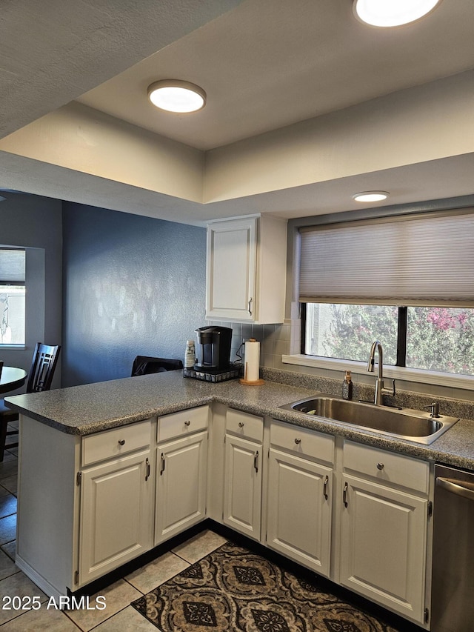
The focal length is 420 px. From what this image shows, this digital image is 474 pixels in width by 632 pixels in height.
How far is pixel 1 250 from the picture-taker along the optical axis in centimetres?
500

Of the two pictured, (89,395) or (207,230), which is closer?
(89,395)

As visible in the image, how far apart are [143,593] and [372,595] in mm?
1098

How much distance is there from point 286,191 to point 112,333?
294 cm

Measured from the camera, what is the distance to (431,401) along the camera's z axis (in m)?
2.25

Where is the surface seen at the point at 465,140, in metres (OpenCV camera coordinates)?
(0.85, -0.66, 1.55)

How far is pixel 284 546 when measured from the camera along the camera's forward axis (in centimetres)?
223

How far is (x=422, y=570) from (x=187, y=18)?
211 centimetres

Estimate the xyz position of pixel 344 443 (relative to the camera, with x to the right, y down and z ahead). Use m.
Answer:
(0.52, 0.61, 2.00)

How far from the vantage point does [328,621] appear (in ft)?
6.23

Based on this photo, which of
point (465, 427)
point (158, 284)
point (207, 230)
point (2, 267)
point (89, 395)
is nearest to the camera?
point (465, 427)

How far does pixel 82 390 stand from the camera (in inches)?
98.5

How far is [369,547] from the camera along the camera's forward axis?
6.27ft

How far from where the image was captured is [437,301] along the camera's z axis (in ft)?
7.57

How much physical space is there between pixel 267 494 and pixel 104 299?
3022 millimetres

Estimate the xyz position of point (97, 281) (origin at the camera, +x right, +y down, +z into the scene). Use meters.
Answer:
(-1.57, -0.39, 4.67)

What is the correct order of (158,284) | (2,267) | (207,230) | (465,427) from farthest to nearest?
(2,267) > (158,284) > (207,230) > (465,427)

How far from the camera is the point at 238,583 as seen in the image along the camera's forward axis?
2.14 m

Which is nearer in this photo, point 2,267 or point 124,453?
point 124,453

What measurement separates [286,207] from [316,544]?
1853 millimetres

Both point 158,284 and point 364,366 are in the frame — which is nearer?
point 364,366

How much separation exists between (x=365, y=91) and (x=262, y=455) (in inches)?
73.3

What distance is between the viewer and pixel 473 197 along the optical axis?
2145 millimetres
